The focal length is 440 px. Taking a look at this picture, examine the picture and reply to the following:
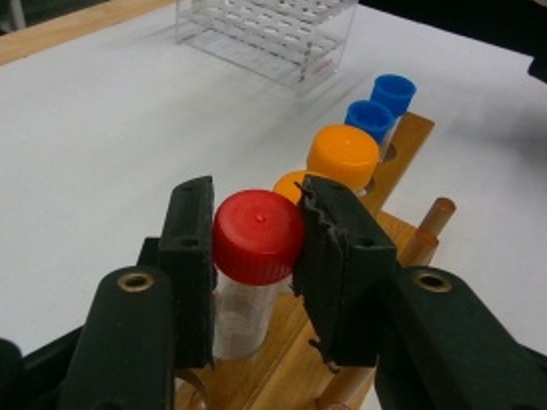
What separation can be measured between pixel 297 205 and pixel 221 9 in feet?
1.197

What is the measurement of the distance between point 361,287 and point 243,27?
0.370 meters

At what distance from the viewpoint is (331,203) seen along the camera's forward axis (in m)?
0.090

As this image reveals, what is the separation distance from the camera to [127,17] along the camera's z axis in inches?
20.93

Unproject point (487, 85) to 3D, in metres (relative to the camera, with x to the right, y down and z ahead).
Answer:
(0.218, -0.124, 0.477)

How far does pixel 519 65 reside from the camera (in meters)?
0.527

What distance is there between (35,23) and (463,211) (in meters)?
2.050

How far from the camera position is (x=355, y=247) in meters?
0.074

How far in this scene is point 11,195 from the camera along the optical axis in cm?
26.4

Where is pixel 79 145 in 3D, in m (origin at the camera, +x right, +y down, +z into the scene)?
(-0.146, -0.045, 0.310)

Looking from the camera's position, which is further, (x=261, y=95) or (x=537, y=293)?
(x=261, y=95)

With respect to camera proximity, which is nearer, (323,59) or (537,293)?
(537,293)

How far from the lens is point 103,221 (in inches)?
10.36

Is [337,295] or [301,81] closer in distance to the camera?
[337,295]

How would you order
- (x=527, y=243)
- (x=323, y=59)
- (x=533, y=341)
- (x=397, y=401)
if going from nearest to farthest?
1. (x=397, y=401)
2. (x=533, y=341)
3. (x=527, y=243)
4. (x=323, y=59)

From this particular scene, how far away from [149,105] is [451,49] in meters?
0.369

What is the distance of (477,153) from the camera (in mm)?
383

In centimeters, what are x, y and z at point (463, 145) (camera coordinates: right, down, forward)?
(15.8, -5.1, 38.8)

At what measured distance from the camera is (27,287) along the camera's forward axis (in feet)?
0.727

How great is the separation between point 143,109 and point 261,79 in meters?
0.123

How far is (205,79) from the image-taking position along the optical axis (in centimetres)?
40.7

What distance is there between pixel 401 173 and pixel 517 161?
0.229 meters

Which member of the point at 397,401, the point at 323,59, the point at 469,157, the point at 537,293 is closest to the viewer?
the point at 397,401
